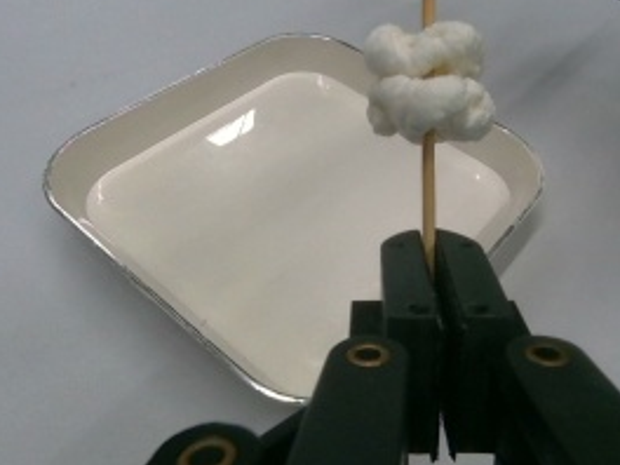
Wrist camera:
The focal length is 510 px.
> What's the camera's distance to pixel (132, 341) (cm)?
17.2
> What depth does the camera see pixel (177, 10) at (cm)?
30.4
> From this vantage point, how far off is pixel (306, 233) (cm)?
19.8
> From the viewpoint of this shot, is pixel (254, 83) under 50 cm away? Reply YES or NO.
YES
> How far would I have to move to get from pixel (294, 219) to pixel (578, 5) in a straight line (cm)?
27.0
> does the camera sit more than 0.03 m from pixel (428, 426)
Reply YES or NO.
YES
